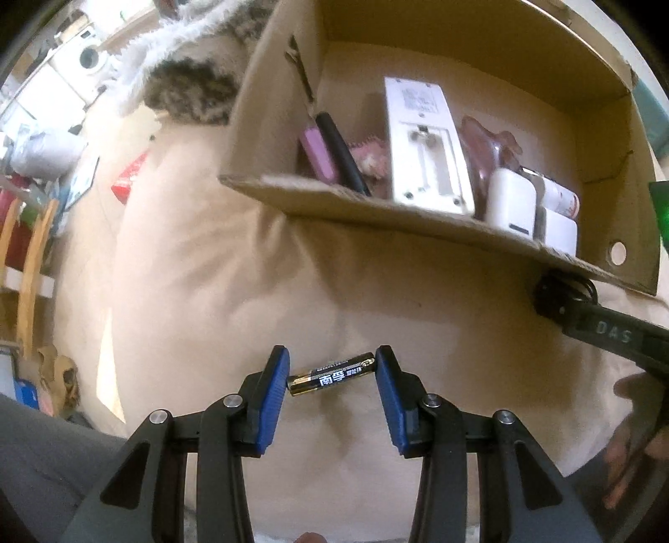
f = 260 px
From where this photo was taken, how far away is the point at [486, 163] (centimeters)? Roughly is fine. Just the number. 15
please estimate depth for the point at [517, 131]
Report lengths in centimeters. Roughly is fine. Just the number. 15
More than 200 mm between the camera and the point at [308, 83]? No
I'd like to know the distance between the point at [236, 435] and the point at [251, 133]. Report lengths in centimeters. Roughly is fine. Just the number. 10
